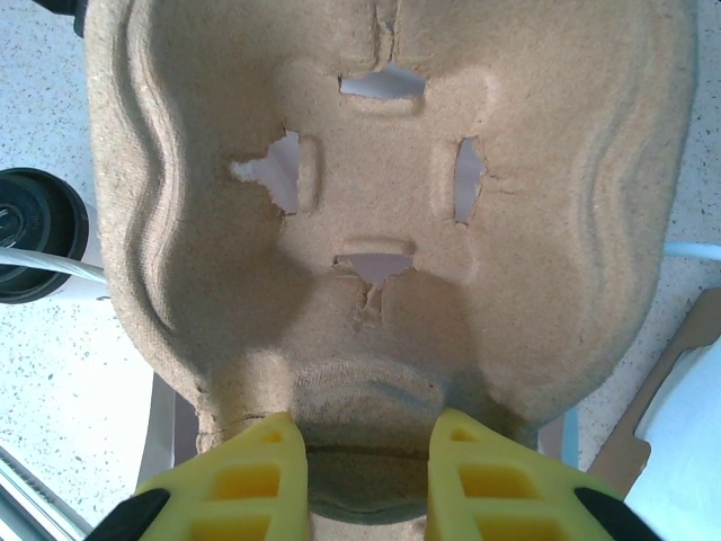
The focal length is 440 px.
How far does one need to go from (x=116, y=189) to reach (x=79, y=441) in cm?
37.2

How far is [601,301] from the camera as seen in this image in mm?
83

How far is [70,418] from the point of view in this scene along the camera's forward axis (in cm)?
36.6

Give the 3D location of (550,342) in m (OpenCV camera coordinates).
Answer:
(0.038, 0.014, 0.089)

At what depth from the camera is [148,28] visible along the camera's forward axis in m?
0.077

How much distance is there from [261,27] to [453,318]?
0.077 meters

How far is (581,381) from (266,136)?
0.287 feet

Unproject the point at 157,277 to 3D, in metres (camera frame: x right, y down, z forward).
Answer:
(-0.040, 0.001, 0.086)

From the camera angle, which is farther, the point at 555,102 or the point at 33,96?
the point at 33,96

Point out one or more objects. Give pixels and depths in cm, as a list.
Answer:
- pulp cup carrier (383, 169): 11.7 cm

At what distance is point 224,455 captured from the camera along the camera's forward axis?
7.2 centimetres

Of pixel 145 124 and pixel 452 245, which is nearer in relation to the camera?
pixel 145 124

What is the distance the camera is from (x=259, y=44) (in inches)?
3.67

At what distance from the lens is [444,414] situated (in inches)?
3.39

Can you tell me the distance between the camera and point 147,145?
8.1cm

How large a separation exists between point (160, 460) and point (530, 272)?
148mm

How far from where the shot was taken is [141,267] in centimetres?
8.5

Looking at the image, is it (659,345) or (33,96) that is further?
(33,96)
